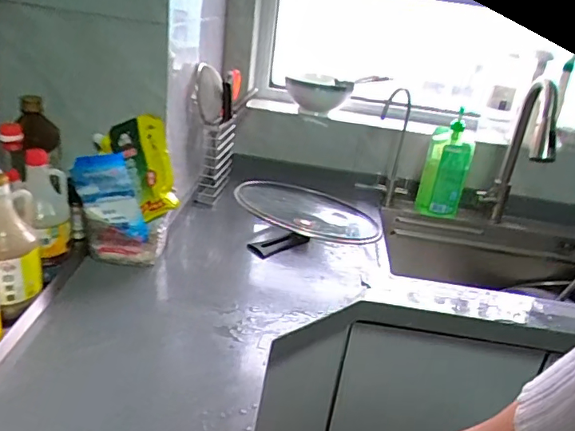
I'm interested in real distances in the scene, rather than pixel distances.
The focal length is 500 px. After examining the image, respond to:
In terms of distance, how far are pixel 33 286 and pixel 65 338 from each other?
0.090 metres

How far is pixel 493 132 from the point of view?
1466mm

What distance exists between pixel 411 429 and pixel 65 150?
1028 millimetres

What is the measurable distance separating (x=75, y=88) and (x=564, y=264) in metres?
1.287

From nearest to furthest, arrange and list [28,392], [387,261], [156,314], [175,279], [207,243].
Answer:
[28,392], [156,314], [175,279], [387,261], [207,243]

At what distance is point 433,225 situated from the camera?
1.338m

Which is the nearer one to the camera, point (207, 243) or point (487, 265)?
point (207, 243)

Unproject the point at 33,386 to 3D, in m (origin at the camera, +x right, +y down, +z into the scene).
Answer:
(-0.328, 0.221, 0.647)

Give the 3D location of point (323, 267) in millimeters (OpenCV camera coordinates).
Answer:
(74, 107, 1024)

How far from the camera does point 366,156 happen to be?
4.602 feet

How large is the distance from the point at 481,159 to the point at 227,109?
2.302 feet

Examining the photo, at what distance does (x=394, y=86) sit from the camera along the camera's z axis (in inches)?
55.74

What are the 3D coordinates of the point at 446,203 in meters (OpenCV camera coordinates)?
(0.418, -0.032, 1.313)

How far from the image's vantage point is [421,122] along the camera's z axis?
1.445 meters

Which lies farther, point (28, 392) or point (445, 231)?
point (445, 231)

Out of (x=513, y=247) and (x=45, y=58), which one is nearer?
(x=45, y=58)

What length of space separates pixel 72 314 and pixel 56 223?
0.149 m

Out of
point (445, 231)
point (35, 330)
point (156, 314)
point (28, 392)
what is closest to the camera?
point (28, 392)

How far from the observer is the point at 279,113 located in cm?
144.2

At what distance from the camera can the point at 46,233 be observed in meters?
0.801

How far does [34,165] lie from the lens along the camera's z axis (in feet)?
2.593

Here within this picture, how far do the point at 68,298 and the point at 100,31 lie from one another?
0.469m

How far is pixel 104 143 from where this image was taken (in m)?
0.931
